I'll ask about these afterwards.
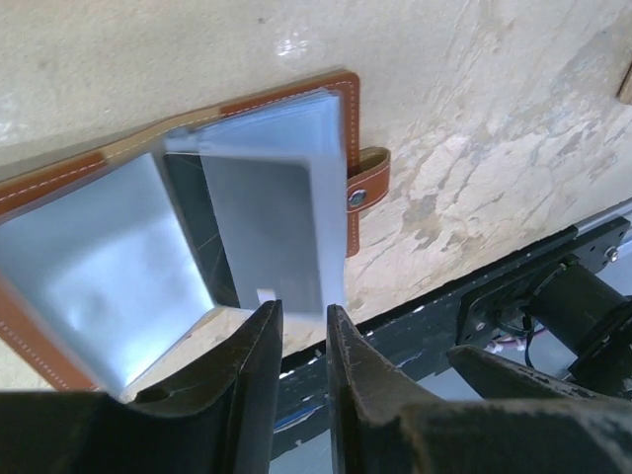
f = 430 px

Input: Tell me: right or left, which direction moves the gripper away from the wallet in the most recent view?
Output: right
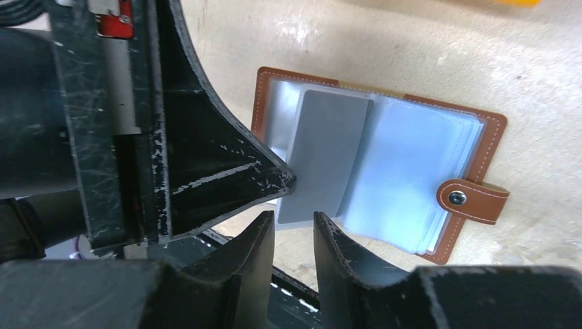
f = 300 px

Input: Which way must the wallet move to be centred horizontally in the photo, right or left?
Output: left
